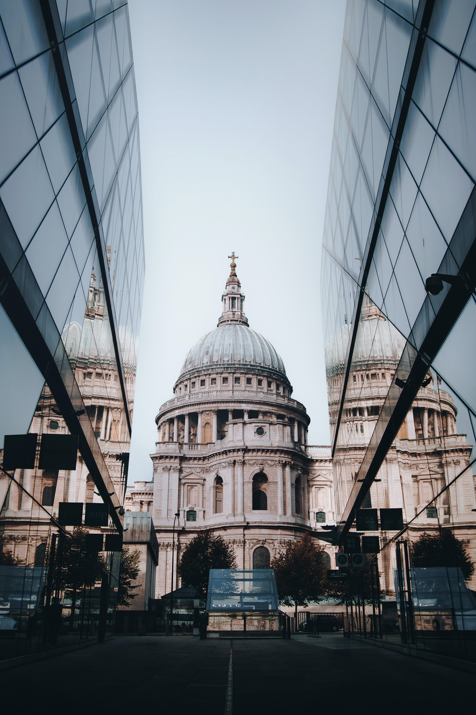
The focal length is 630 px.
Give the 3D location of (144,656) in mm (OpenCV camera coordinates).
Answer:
(-2332, 7451, 15711)

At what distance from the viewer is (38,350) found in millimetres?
13336

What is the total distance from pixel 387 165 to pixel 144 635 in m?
35.1

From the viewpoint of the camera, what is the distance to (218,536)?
75625mm

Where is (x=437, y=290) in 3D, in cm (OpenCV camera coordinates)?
(319, -107, 1009)

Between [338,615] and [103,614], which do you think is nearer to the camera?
[103,614]

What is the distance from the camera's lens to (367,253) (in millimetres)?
18797

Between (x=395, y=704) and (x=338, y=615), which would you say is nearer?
(x=395, y=704)

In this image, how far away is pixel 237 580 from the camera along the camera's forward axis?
32.3m

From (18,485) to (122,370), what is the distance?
17119mm

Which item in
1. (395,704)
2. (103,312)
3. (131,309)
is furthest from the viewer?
(131,309)

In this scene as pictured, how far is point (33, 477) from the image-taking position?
12.7m

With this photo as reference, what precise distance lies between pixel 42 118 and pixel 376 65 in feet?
26.8

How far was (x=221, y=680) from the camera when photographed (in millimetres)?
10227

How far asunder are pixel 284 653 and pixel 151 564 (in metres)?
45.2

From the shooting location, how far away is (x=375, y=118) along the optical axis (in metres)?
15.7

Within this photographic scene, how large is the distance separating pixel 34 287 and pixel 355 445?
18.0 meters

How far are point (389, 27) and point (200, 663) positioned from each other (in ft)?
46.9

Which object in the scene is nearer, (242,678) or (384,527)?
(242,678)

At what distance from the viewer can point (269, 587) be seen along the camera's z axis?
1275 inches

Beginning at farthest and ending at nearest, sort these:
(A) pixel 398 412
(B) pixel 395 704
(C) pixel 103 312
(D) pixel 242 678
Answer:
1. (C) pixel 103 312
2. (A) pixel 398 412
3. (D) pixel 242 678
4. (B) pixel 395 704

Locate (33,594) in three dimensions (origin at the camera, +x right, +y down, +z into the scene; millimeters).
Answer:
(-4247, 4918, 13070)

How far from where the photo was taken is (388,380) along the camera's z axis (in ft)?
60.6
